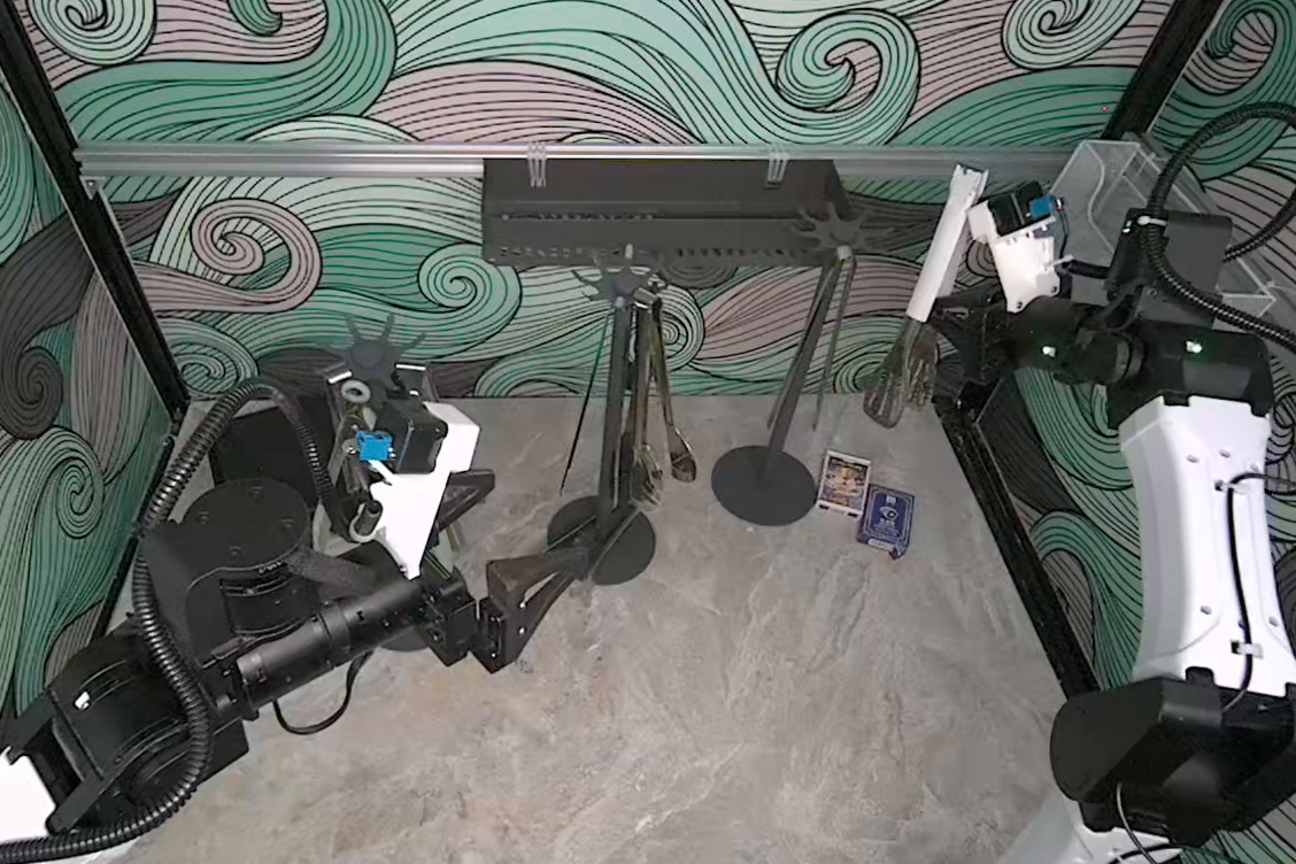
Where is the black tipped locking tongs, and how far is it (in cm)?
(647, 317), 75.3 cm
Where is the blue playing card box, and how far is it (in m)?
(886, 519), 1.077 m
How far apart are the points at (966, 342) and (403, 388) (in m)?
0.484
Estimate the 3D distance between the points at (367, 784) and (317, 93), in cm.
75.6
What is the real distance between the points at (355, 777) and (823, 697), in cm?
52.4
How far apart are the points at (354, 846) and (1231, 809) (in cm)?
70.9
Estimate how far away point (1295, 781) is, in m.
0.448
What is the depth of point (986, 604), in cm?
101.5
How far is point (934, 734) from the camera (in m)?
0.916
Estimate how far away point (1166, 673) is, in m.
0.464
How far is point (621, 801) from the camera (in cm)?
86.5
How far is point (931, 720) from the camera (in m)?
0.923
